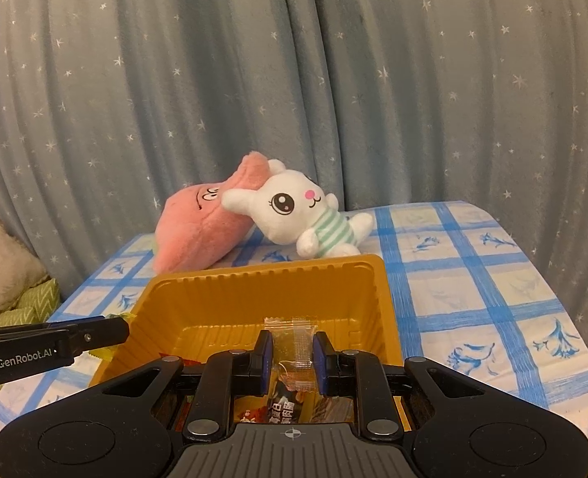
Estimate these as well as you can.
**Need the closer of pixel (x=241, y=120) and pixel (x=183, y=197) to the camera.**
Pixel (x=183, y=197).

**What's the distance to pixel (x=262, y=173) from the camera position in cm?**
40.3 cm.

**Say which is nearer to the lens: pixel (x=70, y=62) or pixel (x=535, y=306).**
Pixel (x=535, y=306).

**how far is pixel (x=241, y=120) from pixel (x=70, y=62) in real life
In cm, please.**
50.6 cm.

**Camera distance of pixel (x=177, y=275) in cm?**
33.8 cm.

**Camera-to-pixel (x=234, y=16) range in cm?**
43.7 cm.

**What's the straight distance from pixel (x=535, y=306) over to pixel (x=262, y=173) in cm?**
38.4 cm.

**Please estimate how far pixel (x=177, y=275) lies from pixel (x=183, y=197). In cm, please.**
15.8 cm.

